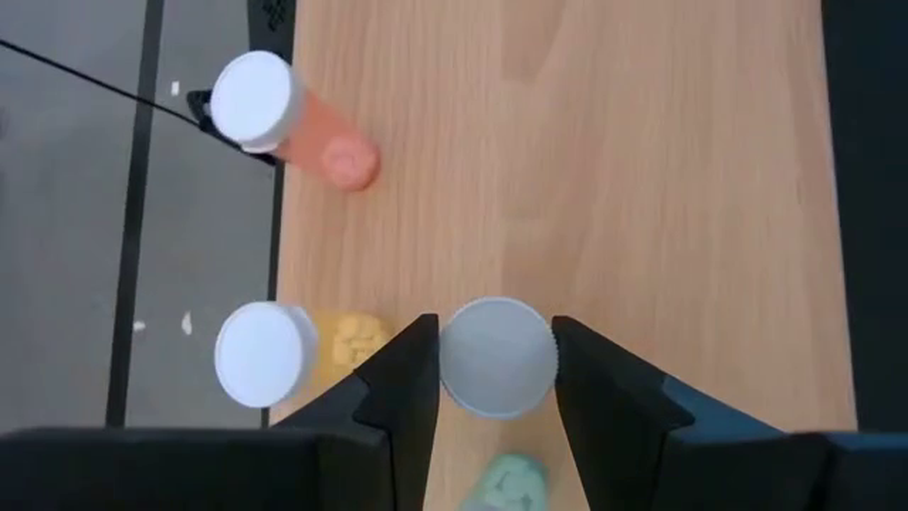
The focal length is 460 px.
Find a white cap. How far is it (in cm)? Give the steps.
Pixel: (497, 409)
Edges: (498, 297), (498, 418)
Span in the image = 418 - 297 = 121 px
True span: about 2.6 cm
Depth = focal length * true span / span in the image = 460 * 2.6 / 121 = 9.9 cm
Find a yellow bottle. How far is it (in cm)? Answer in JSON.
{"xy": [266, 354], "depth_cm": 11.4}
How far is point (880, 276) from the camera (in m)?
0.143
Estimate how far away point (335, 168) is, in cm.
16.4
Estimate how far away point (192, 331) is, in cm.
116.0
